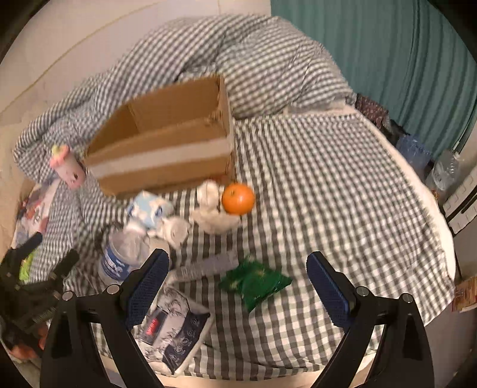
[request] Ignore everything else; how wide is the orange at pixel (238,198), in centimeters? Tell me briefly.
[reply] It's about 5.4cm across.
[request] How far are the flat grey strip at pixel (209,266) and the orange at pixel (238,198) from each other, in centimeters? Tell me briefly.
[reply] About 11.2cm, straight-line.
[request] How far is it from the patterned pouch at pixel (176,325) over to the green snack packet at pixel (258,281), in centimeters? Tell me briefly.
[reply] 13.1cm
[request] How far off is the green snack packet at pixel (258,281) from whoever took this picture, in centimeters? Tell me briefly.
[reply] Looks like 21.2cm.
